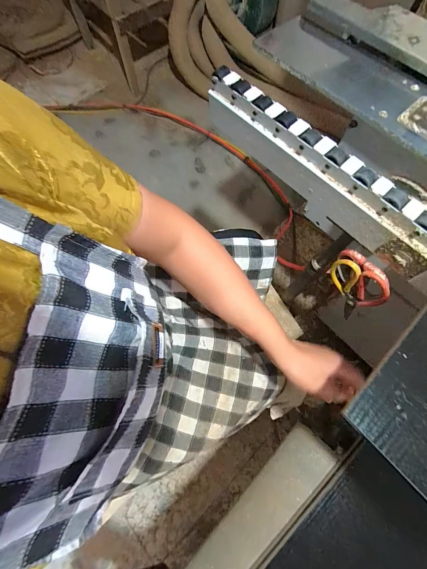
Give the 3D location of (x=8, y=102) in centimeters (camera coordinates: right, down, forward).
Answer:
(-13.8, -12.4, 17.6)

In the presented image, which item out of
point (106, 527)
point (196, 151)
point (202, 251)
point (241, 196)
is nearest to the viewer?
point (202, 251)

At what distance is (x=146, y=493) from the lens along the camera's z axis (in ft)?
3.49

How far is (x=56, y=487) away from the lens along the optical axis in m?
0.22

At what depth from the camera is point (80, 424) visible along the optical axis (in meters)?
0.23

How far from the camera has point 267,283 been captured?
54.7 centimetres

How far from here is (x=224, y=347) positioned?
1.696 ft

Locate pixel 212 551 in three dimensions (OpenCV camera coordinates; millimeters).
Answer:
(0, 388, 439)

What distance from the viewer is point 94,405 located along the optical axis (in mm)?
240

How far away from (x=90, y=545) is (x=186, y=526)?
13.02 inches

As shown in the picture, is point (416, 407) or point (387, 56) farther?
point (387, 56)

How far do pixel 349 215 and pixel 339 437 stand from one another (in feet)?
1.29

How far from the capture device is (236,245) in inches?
19.39

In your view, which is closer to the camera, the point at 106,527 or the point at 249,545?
the point at 249,545

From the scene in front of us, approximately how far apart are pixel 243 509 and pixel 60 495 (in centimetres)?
35.3

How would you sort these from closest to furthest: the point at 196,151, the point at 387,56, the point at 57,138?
the point at 57,138 < the point at 387,56 < the point at 196,151

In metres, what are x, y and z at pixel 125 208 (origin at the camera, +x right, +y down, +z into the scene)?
(-0.086, -0.077, 0.265)

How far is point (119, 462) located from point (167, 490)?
39.51 inches

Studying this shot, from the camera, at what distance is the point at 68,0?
1834mm

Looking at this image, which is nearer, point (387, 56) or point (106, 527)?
point (387, 56)

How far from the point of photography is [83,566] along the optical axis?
1.02m

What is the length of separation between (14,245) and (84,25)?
2705 millimetres

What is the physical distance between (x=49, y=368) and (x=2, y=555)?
11.2 centimetres
